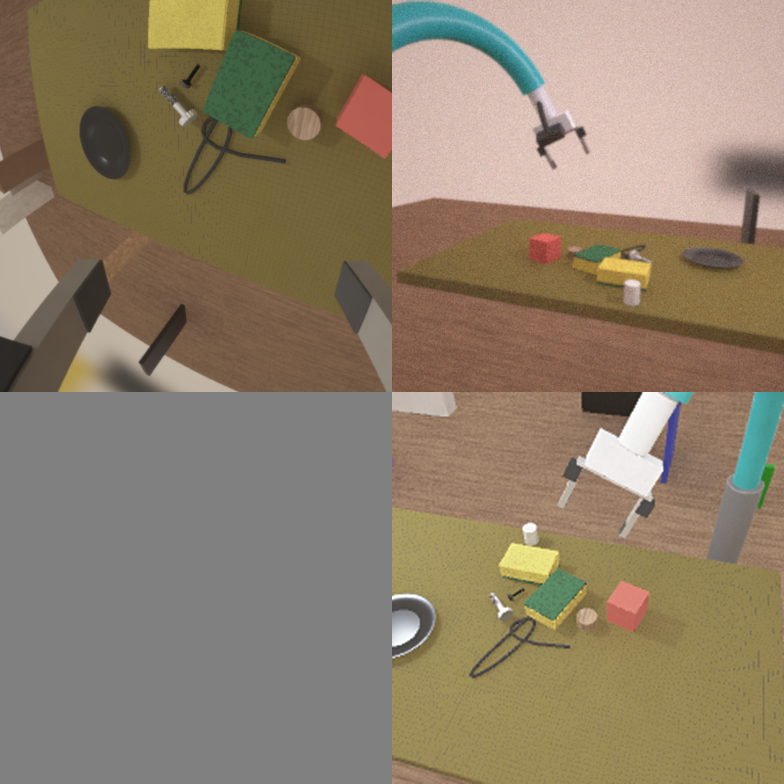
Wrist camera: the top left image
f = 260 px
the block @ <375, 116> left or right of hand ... Right
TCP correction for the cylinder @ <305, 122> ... Right 8.9 cm, up 5.5 cm
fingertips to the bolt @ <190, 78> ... Left 4.3 cm, up 11.4 cm, forward 27.5 cm
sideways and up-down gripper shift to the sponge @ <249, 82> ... Right 2.8 cm, up 9.7 cm
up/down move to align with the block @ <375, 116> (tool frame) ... Up 6.8 cm
